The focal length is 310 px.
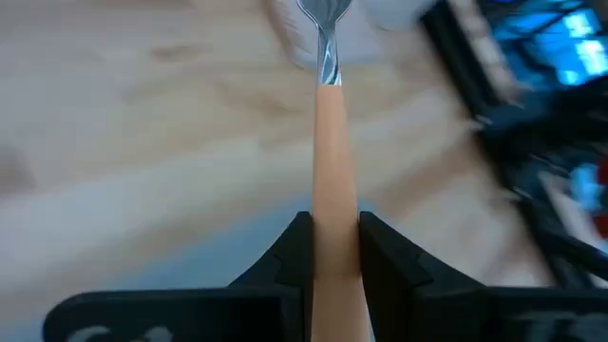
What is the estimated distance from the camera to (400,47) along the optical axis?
0.40 meters

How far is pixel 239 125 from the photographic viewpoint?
0.25 m

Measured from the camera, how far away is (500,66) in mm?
505

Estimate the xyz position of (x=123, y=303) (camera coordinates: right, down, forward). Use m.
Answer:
(-0.021, 0.015, 0.035)

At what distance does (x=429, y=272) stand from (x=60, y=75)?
240 millimetres

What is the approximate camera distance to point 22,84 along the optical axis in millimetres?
183

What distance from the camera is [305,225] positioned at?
3.67 inches

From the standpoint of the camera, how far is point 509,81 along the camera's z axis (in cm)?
50.6

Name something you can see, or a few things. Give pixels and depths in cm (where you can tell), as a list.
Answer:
- silver tines [327,14]
- fork [332,142]: 9.2 cm

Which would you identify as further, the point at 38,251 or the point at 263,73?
the point at 263,73

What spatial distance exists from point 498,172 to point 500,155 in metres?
0.02

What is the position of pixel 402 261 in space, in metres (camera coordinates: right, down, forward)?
(0.021, 0.020, 0.069)

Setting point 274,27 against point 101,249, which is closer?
point 101,249

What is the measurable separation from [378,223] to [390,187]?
230 millimetres

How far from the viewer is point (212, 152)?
0.23 meters

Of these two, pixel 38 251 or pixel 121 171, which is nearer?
pixel 38 251

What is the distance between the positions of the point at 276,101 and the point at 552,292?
0.26 meters

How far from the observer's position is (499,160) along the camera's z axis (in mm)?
419
